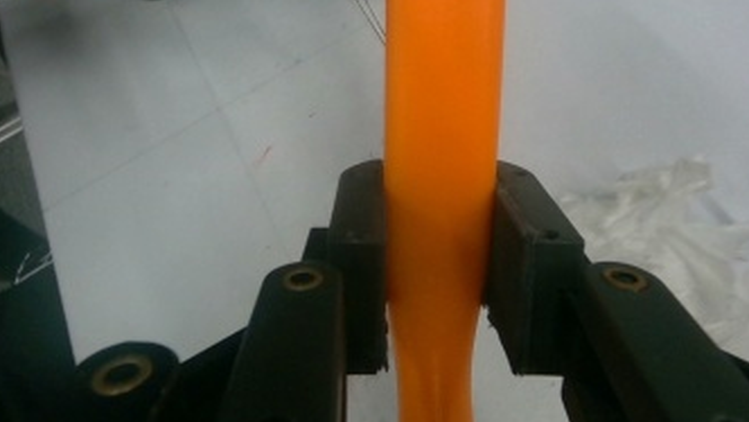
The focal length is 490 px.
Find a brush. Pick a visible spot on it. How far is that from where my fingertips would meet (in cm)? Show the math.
Where the fingertips would meet: pixel (428, 201), depth: about 11.2 cm
Brush: pixel (443, 73), depth: about 8.5 cm
Ahead = object depth - fingertip depth = 8.5 - 11.2 = -2.7 cm
Right of the fingertips: about 0.1 cm
Down from the fingertips: about -2.4 cm
Total distance = sqrt(ahead^2 + right^2 + down^2) = sqrt((-2.7)^2 + 0.1^2 + (-2.4)^2) = 3.6 cm
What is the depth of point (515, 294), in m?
0.079
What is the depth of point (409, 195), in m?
0.090
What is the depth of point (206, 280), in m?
0.223
